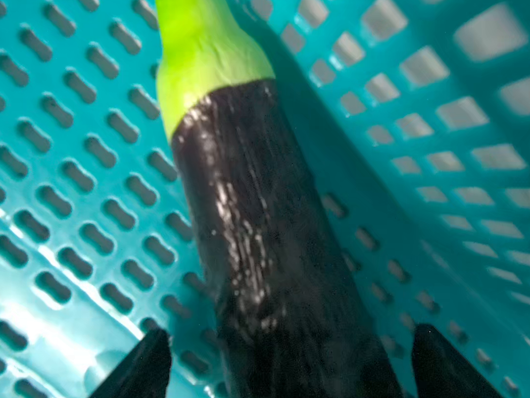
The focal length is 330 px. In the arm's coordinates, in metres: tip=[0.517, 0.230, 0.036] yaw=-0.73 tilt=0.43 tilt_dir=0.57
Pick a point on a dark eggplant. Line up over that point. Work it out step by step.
Dark eggplant: pixel (240, 179)
Where the gripper would land: (282, 345)
Error right in the picture ≈ -0.011 m
Error up in the picture ≈ 0.047 m
Picture right, in the arm's axes = (cos(yaw), sin(yaw)) = (cos(-0.73), sin(-0.73)) = (0.745, -0.667)
Picture up, in the arm's axes = (-sin(yaw), cos(yaw)) = (0.667, 0.745)
Move = error right × picture right + error up × picture up = -0.011 × (0.745, -0.667) + 0.047 × (0.667, 0.745) = (0.023, 0.042) m
New position = tip + move = (0.517, 0.230) + (0.023, 0.042) = (0.540, 0.272) m
Length of the move = √(0.023² + 0.042²) = 0.048 m
Lined up to begin with (within 0.02 m)? 0.048 ≥ 0.02, so no
